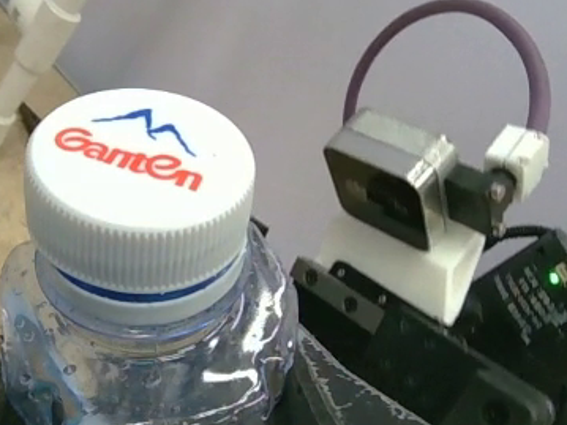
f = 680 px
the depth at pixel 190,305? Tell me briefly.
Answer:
Pixel 190,305 has a depth from the camera of 9.2 centimeters.
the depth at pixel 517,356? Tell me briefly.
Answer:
Pixel 517,356 has a depth from the camera of 30.0 centimeters.
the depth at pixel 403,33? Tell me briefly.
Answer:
Pixel 403,33 has a depth from the camera of 69.6 centimeters.
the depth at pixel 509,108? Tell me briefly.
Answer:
Pixel 509,108 has a depth from the camera of 67.4 centimeters.
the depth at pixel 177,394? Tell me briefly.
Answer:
Pixel 177,394 has a depth from the camera of 9.8 centimeters.
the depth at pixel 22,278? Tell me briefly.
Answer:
Pixel 22,278 has a depth from the camera of 10.1 centimeters.
